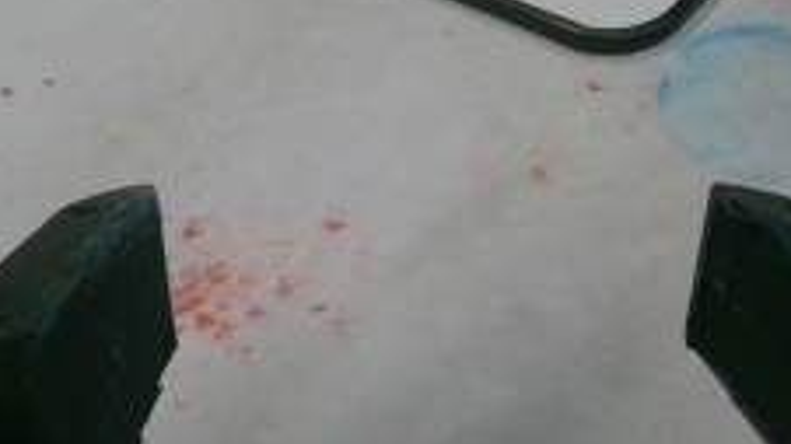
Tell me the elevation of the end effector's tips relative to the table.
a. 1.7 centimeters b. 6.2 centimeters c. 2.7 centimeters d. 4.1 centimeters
d. 4.1 centimeters

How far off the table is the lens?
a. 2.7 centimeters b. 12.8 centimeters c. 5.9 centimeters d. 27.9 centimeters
b. 12.8 centimeters

